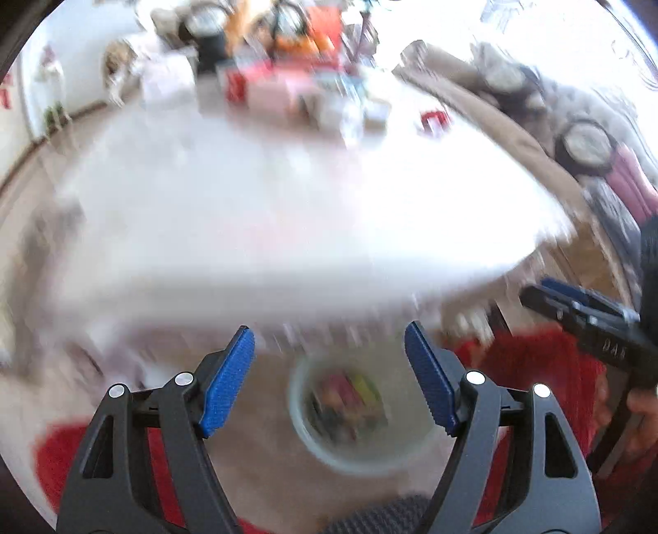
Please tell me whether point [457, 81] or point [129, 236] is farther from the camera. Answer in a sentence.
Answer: Point [457, 81] is further.
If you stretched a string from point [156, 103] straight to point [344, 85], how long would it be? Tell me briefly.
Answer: About 328 millimeters apart.
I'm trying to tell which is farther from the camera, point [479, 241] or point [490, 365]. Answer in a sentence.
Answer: Point [490, 365] is farther.
